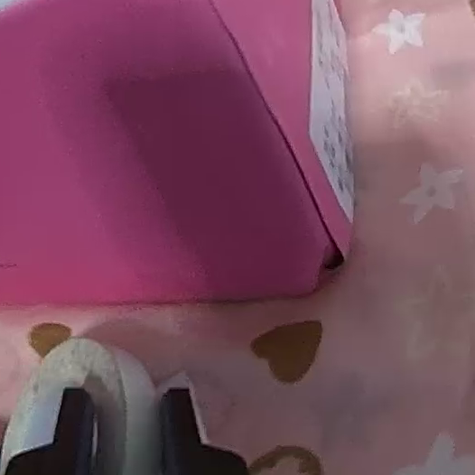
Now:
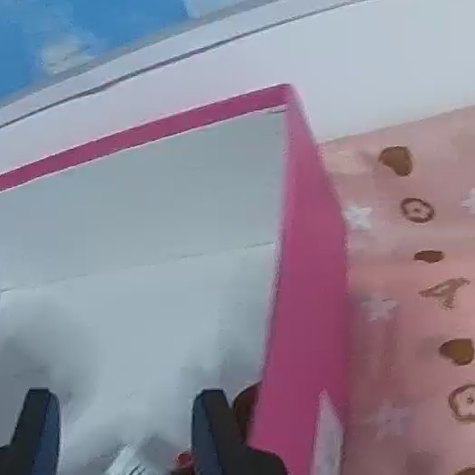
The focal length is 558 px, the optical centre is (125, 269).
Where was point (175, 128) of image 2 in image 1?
out of view
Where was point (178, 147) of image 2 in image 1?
out of view
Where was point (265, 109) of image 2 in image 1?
out of view
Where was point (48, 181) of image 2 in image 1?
out of view
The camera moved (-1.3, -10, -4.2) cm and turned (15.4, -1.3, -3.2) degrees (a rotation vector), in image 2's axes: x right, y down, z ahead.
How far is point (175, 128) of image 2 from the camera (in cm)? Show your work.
Match in image 1: out of view, so can't triangulate
Estimated depth ≈ 30.6 cm
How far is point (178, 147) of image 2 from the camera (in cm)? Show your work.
Match in image 1: out of view, so can't triangulate
Estimated depth ≈ 31.4 cm
